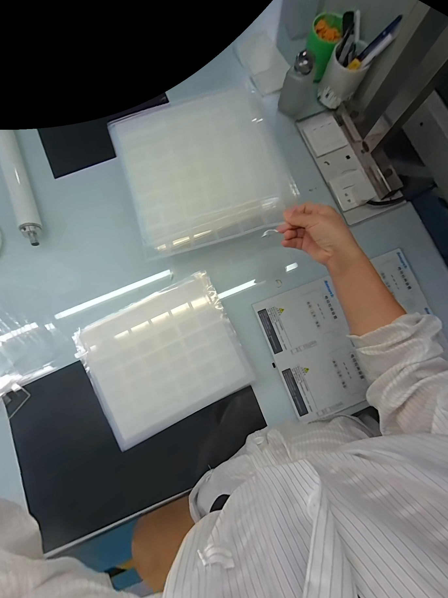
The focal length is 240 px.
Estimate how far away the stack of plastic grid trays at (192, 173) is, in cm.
44.3
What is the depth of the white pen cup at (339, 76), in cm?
56.6
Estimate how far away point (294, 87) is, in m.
0.528
